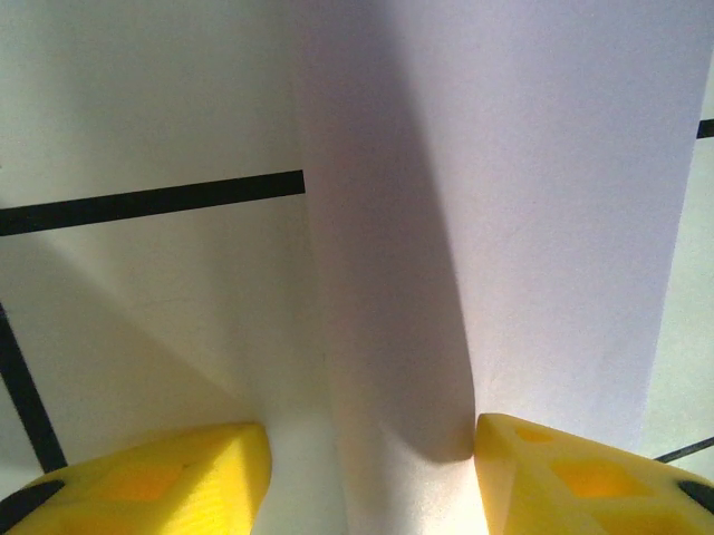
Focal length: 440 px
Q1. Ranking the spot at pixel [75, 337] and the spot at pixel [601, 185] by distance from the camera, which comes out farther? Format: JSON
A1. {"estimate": "spot at pixel [601, 185]"}

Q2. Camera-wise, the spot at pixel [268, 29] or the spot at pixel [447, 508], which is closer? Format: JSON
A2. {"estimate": "spot at pixel [268, 29]"}

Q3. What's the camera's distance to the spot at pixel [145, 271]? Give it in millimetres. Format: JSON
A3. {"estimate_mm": 69}

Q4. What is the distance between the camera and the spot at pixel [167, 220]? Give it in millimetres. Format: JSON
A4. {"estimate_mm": 68}

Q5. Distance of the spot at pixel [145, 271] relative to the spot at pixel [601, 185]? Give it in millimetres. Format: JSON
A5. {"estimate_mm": 89}

